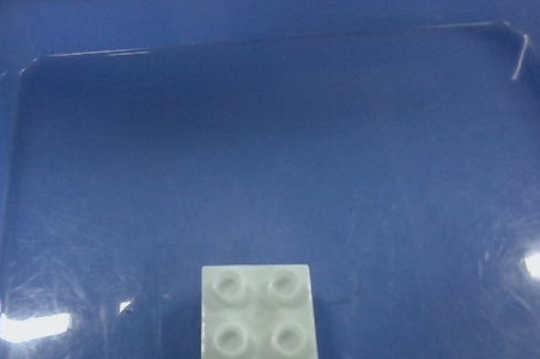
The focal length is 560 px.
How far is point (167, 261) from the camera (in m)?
0.189
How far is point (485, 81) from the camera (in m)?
0.227
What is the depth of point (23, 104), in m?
0.225
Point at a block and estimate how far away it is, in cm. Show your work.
Position in the image: (259, 328)
Edge pixels: (201, 319), (313, 318)
Span in pixels = √((313 - 201)² + (319 - 318)²) = 112 px
Physical span ≈ 3.2 cm
Depth = focal length · physical span / span in pixels = 560 · 3.2 / 112 = 16.0 cm
